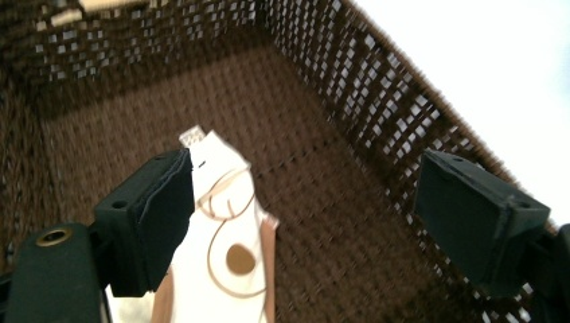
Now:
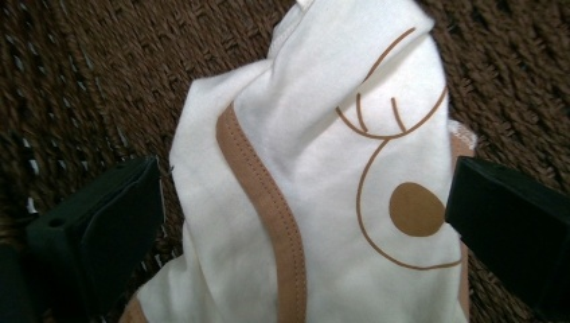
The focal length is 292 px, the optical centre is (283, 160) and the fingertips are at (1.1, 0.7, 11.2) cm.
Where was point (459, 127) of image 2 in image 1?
[268, 216]
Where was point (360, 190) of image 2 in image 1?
[210, 248]
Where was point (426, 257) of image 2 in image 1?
[246, 288]
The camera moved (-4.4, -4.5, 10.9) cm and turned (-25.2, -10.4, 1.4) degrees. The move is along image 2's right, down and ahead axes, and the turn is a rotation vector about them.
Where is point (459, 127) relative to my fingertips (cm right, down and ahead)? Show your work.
Same point in image 1: (268, 216)
Lens distortion: small
Corrected for the turn = (268, 216) rotated by (25.2, 10.4, -1.4) degrees = (322, 85)
Disparity in x = 322 - 459 = -137 px
Pixels from centre = 322 - 283 = 39 px
Depth = (focal length * move right - pixels from centre * move ahead) / disparity = (292 * (-4.4) - 39 * 10.9) / (-137) = (-1284.8 - 425.1) / (-137) = -1709.9 / (-137) = 12.5 cm
Right of the camera = (x - centre x) * depth / focal length = (459 - 283) * 12.5 / 292 = 7.5 cm
Down from the camera = (y - centre y) * depth / focal length = (127 - 160) * 12.5 / 292 = -1.4 cm
Offset = (right, down, depth) - fingertips = (7.5, -1.4, 12.5) - (1.1, 0.7, 11.2) = (6.4, -2.1, 1.3) cm
Is that point where the fingertips would close? no
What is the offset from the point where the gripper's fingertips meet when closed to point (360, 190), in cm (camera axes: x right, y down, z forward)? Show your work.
Same point in image 1: (210, 248)
Lens distortion: small
Corrected for the turn = (210, 248) rotated by (25.2, 10.4, -1.4) degrees = (267, 117)
Disparity in x = 267 - 360 = -93 px
Pixels from centre = 267 - 283 = -16 px
Depth = (focal length * move right - pixels from centre * move ahead) / disparity = (292 * (-4.4) - (-16) * 10.9) / (-93) = (-1284.8 - (-174.4)) / (-93) = -1110.4 / (-93) = 11.9 cm
Right of the camera = (x - centre x) * depth / focal length = (360 - 283) * 11.9 / 292 = 3.1 cm
Down from the camera = (y - centre y) * depth / focal length = (190 - 160) * 11.9 / 292 = 1.2 cm
Offset = (right, down, depth) - fingertips = (3.1, 1.2, 11.9) - (1.1, 0.7, 11.2) = (2.0, 0.5, 0.7) cm
Is that point where the fingertips would close? maybe
